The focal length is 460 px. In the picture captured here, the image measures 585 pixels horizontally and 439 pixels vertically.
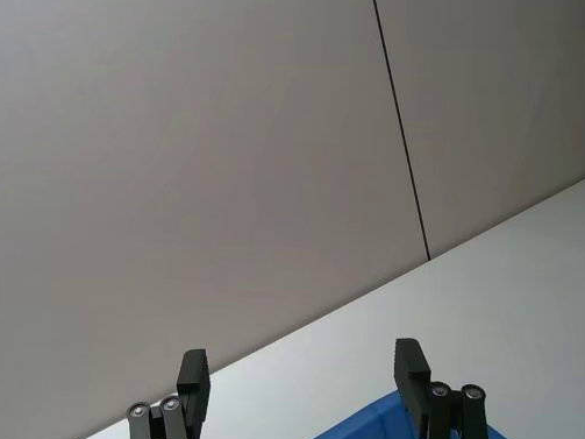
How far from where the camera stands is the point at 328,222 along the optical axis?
1.986 ft

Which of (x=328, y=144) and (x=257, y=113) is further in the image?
(x=328, y=144)

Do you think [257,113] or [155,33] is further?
[257,113]

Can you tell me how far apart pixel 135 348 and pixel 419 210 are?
1.392ft

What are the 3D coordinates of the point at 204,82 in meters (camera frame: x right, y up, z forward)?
(-0.098, 0.152, 0.499)

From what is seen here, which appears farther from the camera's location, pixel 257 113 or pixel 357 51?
pixel 357 51

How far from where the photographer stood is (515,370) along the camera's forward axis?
1.476 feet

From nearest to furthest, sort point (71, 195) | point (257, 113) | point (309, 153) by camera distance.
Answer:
point (71, 195) → point (257, 113) → point (309, 153)

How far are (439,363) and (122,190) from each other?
379 millimetres

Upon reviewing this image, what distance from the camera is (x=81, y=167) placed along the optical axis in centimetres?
45.9

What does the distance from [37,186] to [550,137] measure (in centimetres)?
74.5

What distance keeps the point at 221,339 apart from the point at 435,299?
274 mm

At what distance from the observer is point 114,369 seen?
1.687 ft

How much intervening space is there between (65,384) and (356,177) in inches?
16.68

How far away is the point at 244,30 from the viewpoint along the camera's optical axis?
50.8 cm

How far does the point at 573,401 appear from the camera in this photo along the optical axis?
0.404 m

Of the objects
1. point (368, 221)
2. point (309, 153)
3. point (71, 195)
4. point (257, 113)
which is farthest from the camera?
point (368, 221)

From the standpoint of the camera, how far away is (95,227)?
0.476m

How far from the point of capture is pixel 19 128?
428mm

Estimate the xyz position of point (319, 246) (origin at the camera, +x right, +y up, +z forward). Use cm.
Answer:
(3.5, -3.5, 60.6)

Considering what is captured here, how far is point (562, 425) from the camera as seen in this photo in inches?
15.12

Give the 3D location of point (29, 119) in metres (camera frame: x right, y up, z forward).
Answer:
(-0.255, 0.097, 0.430)

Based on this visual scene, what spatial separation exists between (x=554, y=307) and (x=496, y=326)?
69 millimetres
